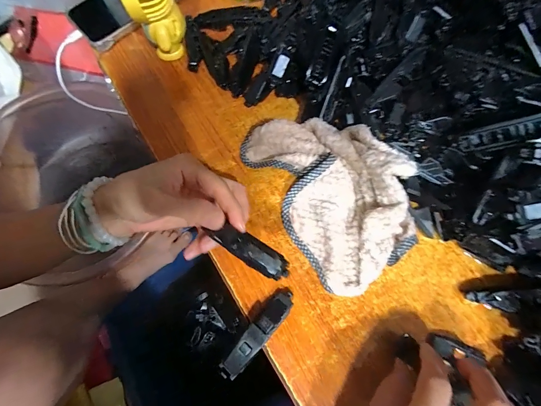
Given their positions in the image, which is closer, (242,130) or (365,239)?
(365,239)

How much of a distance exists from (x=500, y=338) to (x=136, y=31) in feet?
1.662

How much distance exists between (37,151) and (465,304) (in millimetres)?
775

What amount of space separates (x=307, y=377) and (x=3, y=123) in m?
0.682

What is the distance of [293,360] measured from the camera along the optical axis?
238 millimetres

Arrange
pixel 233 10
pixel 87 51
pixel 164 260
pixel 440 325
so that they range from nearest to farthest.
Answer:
1. pixel 440 325
2. pixel 233 10
3. pixel 164 260
4. pixel 87 51

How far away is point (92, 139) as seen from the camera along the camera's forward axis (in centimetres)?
63.9

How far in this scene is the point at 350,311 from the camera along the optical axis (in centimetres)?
24.9

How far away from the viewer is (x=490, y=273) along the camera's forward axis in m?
0.255

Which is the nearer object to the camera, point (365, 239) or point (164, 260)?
point (365, 239)

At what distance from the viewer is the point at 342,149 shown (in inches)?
10.43

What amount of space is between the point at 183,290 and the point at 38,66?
0.686m

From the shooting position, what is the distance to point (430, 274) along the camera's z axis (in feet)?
0.839

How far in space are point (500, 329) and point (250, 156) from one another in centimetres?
26.9

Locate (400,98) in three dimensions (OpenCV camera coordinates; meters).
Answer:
(0.122, -0.098, 0.270)

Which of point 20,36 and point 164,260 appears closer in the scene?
point 164,260

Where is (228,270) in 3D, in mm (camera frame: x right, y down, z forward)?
(-39, 62, 263)

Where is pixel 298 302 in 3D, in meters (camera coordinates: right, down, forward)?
(0.024, 0.087, 0.253)

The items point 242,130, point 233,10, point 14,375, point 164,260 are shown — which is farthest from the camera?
point 164,260

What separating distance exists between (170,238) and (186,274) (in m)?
0.251

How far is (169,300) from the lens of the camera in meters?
0.747

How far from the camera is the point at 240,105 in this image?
32.3cm

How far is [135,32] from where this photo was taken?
36.5cm
